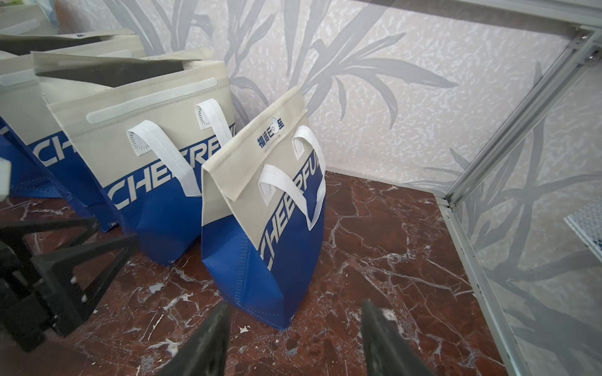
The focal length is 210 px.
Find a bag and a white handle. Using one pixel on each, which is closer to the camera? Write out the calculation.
Bag: at (262, 235), depth ≈ 20.7 cm
White handle: at (147, 136), depth ≈ 24.9 cm
Compare the depths: 20.7 < 24.9
Answer: bag
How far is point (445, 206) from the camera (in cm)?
59.2
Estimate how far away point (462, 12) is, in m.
0.383
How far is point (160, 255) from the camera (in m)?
0.336
